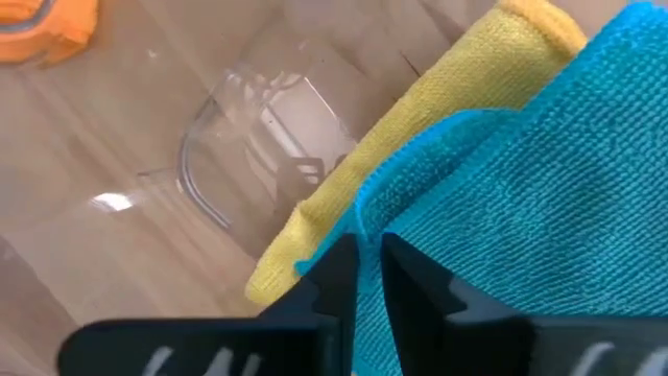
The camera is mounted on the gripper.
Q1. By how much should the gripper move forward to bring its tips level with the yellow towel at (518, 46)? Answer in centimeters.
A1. 1.6

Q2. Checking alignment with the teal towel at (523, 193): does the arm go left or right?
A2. right

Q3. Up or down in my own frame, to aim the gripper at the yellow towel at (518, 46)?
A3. up

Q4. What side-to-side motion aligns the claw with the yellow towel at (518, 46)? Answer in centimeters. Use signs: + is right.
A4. 4.4

